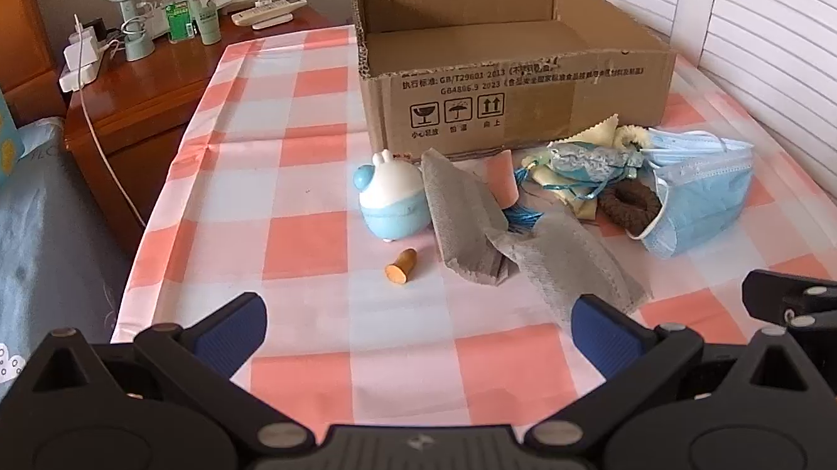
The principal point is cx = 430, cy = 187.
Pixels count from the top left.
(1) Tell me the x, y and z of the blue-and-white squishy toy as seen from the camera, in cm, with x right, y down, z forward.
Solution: (-1.6, 0.3, 27.4)
